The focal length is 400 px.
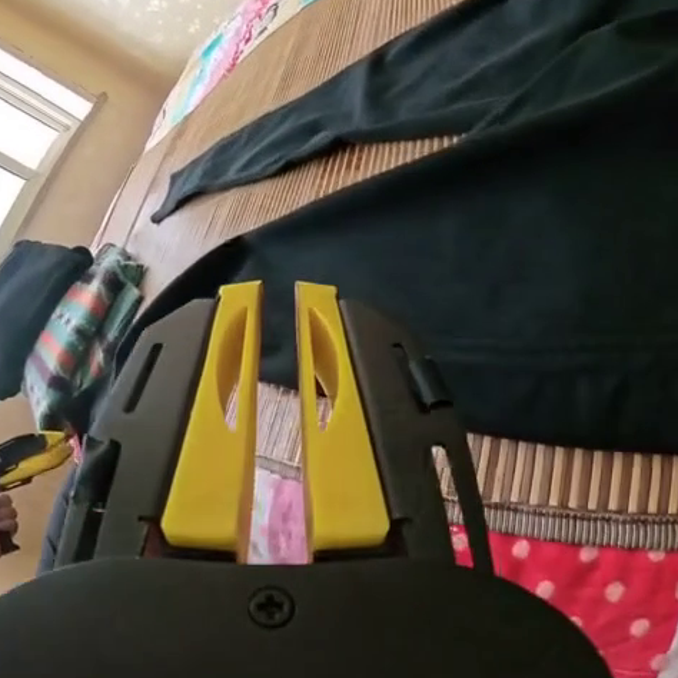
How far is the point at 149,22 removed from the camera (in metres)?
1.25

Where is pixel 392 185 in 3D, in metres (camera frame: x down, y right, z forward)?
(-0.099, 0.037, 0.249)

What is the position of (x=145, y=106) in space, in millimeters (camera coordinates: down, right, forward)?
(-1124, -909, 1569)

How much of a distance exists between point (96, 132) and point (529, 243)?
1932mm

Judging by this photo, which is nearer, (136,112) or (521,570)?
(521,570)

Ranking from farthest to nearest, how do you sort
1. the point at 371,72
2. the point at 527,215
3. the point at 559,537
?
the point at 371,72 > the point at 527,215 > the point at 559,537

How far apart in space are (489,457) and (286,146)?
1.251ft

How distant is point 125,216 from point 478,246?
0.97 meters

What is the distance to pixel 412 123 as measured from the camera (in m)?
0.28

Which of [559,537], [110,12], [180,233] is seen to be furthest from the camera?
[110,12]

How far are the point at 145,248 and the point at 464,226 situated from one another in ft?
2.02

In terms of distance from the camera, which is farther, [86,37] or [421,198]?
[86,37]

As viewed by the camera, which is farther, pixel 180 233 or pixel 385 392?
pixel 180 233

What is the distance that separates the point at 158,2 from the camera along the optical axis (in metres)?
1.16

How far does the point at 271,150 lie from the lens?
0.43 m

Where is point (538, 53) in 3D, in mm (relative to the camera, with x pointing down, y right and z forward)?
(-188, 147, 218)

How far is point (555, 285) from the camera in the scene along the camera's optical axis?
0.17 meters

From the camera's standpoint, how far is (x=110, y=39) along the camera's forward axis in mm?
1325

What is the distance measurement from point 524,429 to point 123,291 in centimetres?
57.3

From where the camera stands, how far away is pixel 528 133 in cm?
19.4

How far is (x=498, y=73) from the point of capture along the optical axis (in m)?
0.24

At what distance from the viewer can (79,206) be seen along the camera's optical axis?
55.63 inches

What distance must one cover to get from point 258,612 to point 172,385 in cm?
5.1
